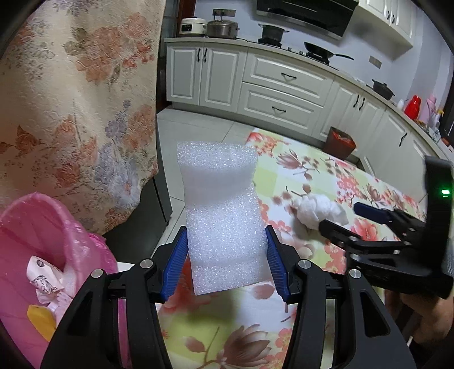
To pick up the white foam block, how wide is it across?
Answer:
Roughly 5.1 centimetres
